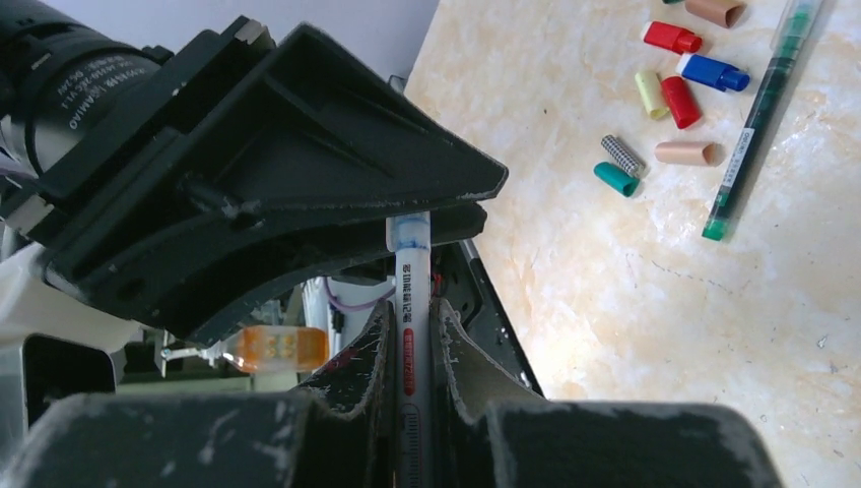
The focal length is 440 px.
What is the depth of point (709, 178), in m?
0.243
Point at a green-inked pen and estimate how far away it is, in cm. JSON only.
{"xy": [739, 165], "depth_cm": 22.2}
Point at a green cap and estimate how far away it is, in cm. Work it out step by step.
Location: (614, 177)
Edges: (597, 166), (634, 189)
Apparent size = √((634 - 597)² + (189 - 166)²) = 44 px
Physical size ≈ 3.0 cm
Depth = focal length × physical size / apparent size = 440 × 3.0 / 44 = 30.0 cm
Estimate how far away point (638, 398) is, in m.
0.272
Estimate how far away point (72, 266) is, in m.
0.104
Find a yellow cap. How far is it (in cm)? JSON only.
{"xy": [647, 78], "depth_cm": 27.1}
